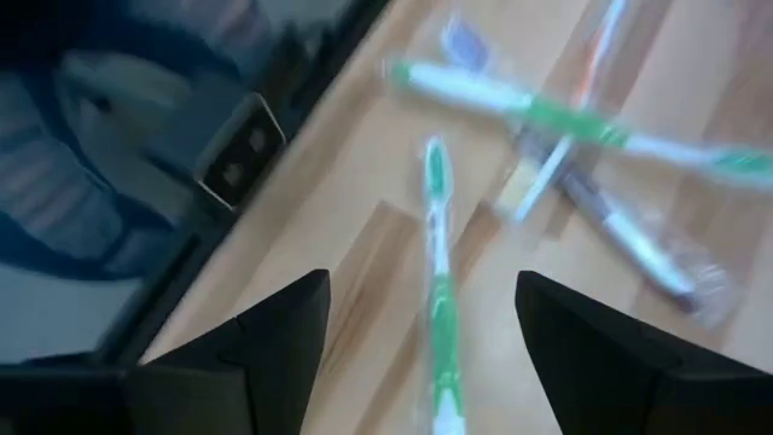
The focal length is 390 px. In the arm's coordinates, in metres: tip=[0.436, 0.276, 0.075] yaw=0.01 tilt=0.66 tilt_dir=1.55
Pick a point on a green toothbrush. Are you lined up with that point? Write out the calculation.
Green toothbrush: at (437, 290)
Where the gripper would land, going straight down: (405, 308)
Gap right in the image ≈ 0.015 m
Gap up in the image ≈ 0.008 m
Image right, in the arm's axes = (cos(yaw), sin(yaw)) = (cos(0.01), sin(0.01)) = (1.000, 0.010)
Image up, in the arm's axes = (-sin(yaw), cos(yaw)) = (-0.010, 1.000)
Move = gap right · image right + gap up · image up = 0.015 · (1.000, 0.010) + 0.008 · (-0.010, 1.000) = (0.015, 0.008) m
New position = tip + move = (0.436, 0.276) + (0.015, 0.008) = (0.451, 0.284) m
Length of the move = √(0.015² + 0.008²) = 0.017 m
Lined up (within 0.02 m)? 0.017 < 0.02, so yes
